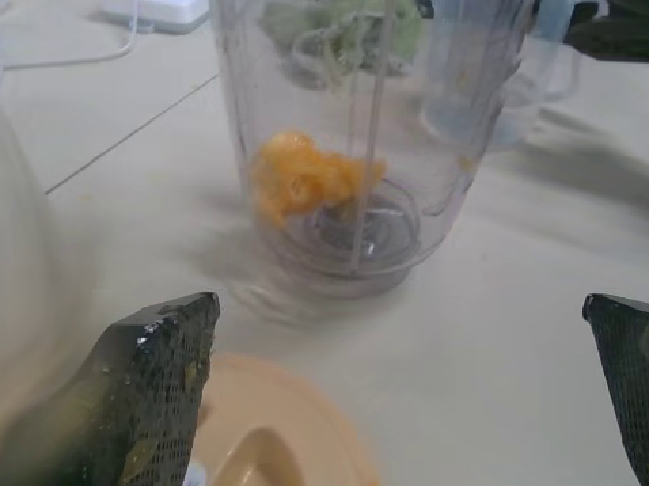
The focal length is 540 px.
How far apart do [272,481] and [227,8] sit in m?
0.152

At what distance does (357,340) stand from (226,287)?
6.9 centimetres

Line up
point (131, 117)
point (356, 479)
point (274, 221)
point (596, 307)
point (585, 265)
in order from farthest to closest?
point (131, 117), point (585, 265), point (274, 221), point (356, 479), point (596, 307)

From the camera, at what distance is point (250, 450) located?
0.572 ft

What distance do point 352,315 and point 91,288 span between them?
0.122 meters

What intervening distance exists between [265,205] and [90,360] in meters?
0.163

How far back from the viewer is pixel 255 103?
19.0 centimetres

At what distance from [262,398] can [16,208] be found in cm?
10.8

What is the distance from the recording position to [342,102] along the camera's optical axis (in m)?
0.176

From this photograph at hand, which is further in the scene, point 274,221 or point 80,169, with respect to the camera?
point 80,169

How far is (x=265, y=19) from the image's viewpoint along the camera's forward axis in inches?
6.51

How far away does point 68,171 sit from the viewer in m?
0.322

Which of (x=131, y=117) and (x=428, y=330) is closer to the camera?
(x=428, y=330)

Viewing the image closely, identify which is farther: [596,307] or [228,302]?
[228,302]

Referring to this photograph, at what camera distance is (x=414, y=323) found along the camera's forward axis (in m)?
0.249

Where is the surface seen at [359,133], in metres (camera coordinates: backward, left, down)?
(-0.184, -0.012, -0.037)

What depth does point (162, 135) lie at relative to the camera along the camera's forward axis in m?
0.360

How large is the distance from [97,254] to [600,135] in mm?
367

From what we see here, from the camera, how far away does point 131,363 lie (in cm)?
6.6

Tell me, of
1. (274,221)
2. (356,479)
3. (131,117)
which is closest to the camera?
(356,479)

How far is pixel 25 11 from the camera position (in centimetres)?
50.0

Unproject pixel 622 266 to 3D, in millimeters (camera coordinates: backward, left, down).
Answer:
(-289, -166, 13)

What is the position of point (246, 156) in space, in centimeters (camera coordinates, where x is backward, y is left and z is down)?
(-21.4, 3.0, -3.4)
